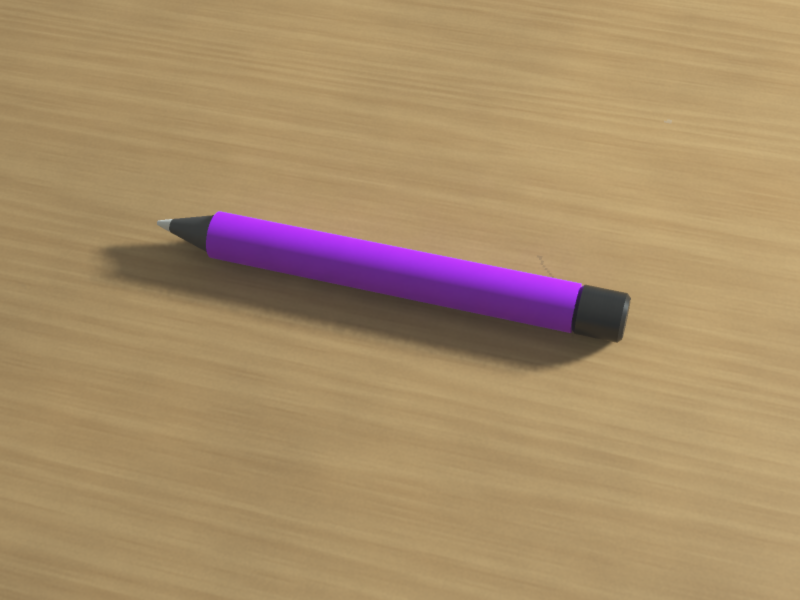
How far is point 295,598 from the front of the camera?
275 millimetres

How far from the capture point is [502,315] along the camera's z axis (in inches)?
12.15

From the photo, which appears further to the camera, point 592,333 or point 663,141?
point 663,141

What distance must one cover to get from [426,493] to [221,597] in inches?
2.03

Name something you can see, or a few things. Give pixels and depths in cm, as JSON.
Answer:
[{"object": "marker", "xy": [409, 274], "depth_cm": 31.1}]

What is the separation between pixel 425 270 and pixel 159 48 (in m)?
0.127

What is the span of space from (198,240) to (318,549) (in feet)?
0.298

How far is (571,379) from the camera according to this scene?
30.3 cm

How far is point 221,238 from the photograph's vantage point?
0.322 meters

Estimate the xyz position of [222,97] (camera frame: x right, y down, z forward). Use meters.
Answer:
(-0.052, -0.060, 0.367)

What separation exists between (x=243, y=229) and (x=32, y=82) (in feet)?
0.331

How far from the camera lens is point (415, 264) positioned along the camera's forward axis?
31.1cm

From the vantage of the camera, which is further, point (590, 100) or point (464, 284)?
point (590, 100)

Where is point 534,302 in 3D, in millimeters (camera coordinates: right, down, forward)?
(33, 1, 304)

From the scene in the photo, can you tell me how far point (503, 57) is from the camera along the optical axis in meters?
0.370

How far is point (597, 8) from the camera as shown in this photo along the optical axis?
1.247 ft

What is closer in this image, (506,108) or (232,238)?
(232,238)

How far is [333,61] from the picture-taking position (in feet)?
1.225
